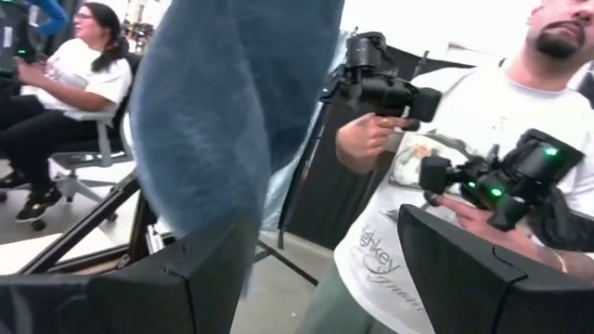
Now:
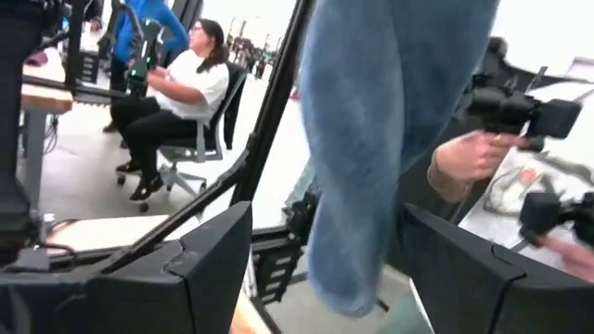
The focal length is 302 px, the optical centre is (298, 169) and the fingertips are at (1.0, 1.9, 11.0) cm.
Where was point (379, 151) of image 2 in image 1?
[223, 169]
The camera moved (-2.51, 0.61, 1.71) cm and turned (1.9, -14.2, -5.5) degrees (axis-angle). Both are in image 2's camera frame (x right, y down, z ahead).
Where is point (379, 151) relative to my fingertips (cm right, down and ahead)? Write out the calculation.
Same point in image 1: (223, 169)
Lens distortion: small
Without the rotation = (223, 169) rotated by (-1.9, 14.2, 5.5) degrees = (299, 175)
Disparity in x = 299 - 379 = -80 px
Pixels from centre = 299 - 298 = 1 px
Depth = (focal length * move right - pixels from centre * move ahead) / disparity = (302 * (-2.51) - 1 * 1.71) / (-80) = (-758.02 - 1.71) / (-80) = -759.73 / (-80) = 9.5 cm
Right of the camera = (x - centre x) * depth / focal length = (379 - 298) * 9.5 / 302 = 2.5 cm
Down from the camera = (y - centre y) * depth / focal length = (151 - 169) * 9.5 / 302 = -0.6 cm
Offset = (right, down, depth) - fingertips = (2.5, -0.6, 9.5) - (1.0, 1.9, 11.0) = (1.5, -2.5, -1.5) cm
Between the fingers? no
